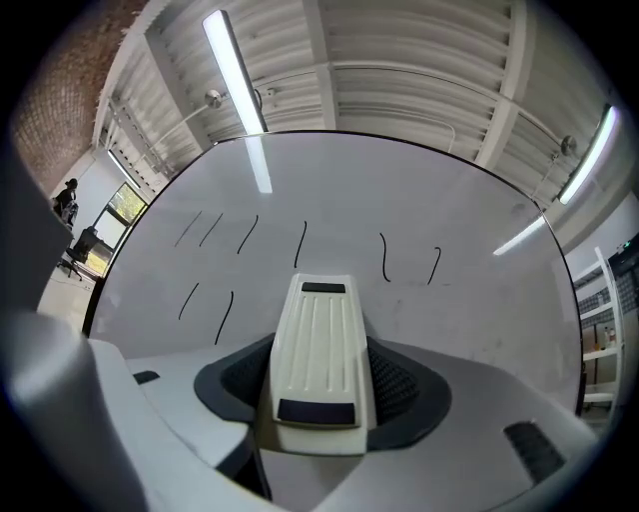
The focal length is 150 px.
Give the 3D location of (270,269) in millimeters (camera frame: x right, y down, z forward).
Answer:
(-55, 14, 157)

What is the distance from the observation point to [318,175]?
23.7 cm

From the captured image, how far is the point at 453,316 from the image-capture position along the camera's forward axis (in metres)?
0.119

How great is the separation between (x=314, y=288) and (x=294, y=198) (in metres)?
0.154

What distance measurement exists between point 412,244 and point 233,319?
213 millimetres

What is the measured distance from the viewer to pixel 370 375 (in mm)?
66

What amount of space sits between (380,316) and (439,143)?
6.234 ft

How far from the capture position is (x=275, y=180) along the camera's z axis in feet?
0.783

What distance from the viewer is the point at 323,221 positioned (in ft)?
0.608

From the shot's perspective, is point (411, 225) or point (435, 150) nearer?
point (411, 225)

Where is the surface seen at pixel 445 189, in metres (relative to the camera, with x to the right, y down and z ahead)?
(0.224, -0.121, 0.213)

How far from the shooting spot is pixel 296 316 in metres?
0.090

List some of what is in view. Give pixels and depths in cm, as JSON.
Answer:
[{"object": "white ribbed eraser", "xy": [320, 350], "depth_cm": 7.5}]

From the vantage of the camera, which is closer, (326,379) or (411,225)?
(326,379)

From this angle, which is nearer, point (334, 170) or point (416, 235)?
point (416, 235)

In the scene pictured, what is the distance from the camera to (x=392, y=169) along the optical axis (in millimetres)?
240

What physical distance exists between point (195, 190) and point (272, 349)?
0.368 meters

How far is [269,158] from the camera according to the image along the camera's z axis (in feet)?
0.937
